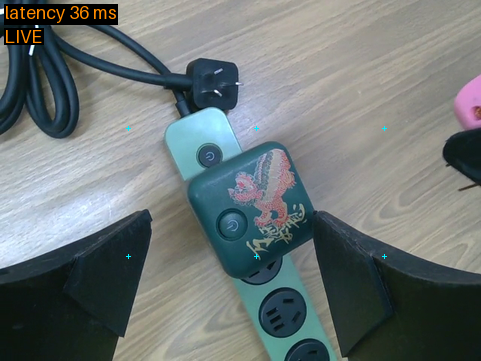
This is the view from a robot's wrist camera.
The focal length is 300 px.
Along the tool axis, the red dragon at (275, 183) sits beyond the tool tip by one centimetre.
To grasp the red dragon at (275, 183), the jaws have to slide right.
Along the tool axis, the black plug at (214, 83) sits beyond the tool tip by ten centimetres.
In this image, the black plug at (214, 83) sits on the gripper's left.
